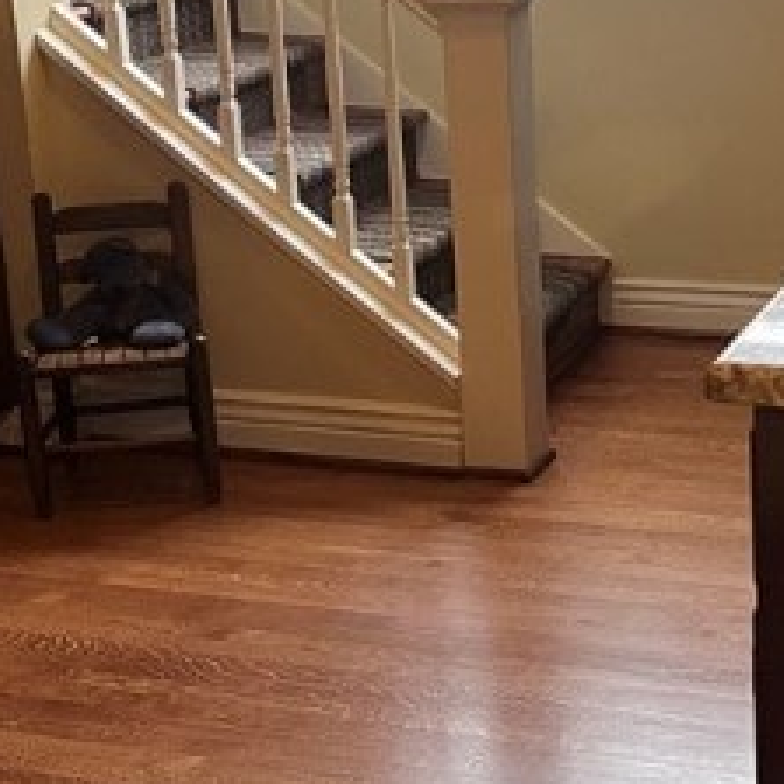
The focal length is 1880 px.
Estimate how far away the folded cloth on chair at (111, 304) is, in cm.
373.8
